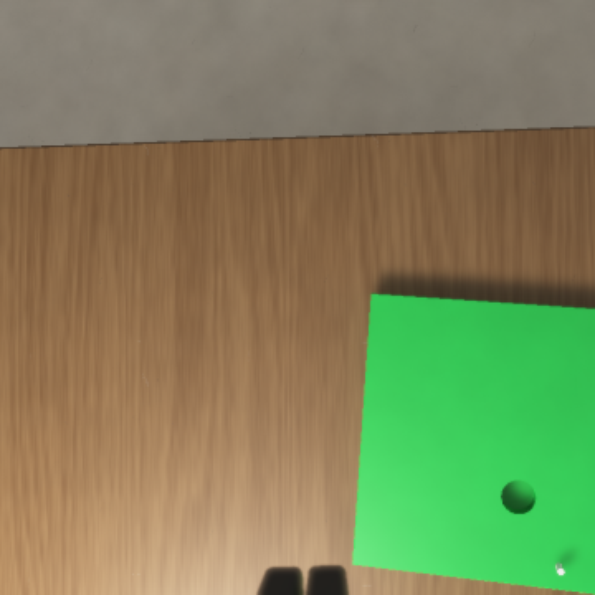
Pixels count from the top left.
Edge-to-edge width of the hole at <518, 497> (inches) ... 0.9 inches
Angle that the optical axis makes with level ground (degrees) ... 77 degrees
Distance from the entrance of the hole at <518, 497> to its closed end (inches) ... 0.5 inches
